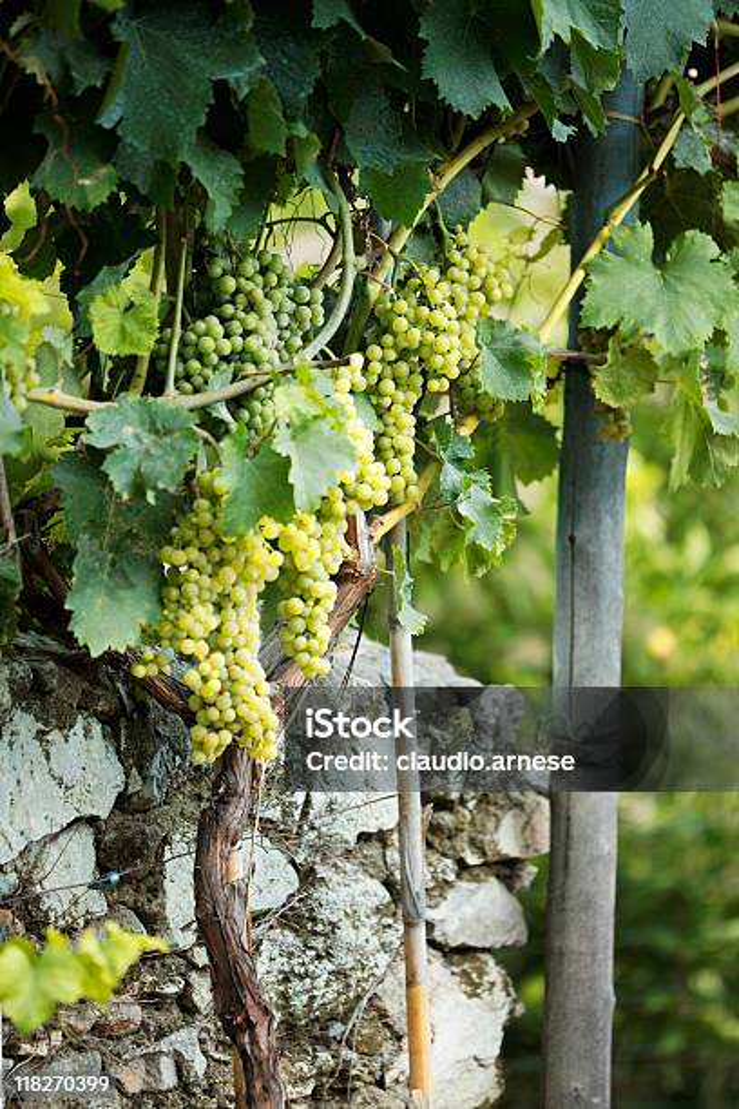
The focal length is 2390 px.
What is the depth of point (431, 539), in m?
1.91
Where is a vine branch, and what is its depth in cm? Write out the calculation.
Position in the image: (176, 397)
Endpoints: (31, 401), (346, 365)
Size in the image = sqrt((346 - 31)^2 + (401 - 365)^2) = 317 px
Actual size: about 21.0 cm
Distance from the camera = focal length * actual size / size in the image = 2390 * 21.0 / 317 = 158.3 cm
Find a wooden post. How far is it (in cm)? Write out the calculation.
Position in the image: (587, 669)
Endpoints: (573, 1104), (623, 82)
Size in the image = sqrt((623 - 573)^2 + (1104 - 82)^2) = 1023 px
Actual size: about 89.0 cm
Distance from the camera = focal length * actual size / size in the image = 2390 * 89.0 / 1023 = 207.9 cm
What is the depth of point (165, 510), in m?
1.60
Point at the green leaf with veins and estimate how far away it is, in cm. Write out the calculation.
Position in the image: (111, 557)
Endpoints: (98, 466), (122, 649)
Size in the image = sqrt((122 - 98)^2 + (649 - 466)^2) = 185 px
Actual size: about 12.2 cm
Distance from the camera = focal length * actual size / size in the image = 2390 * 12.2 / 185 = 157.6 cm
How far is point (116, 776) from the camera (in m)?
1.89
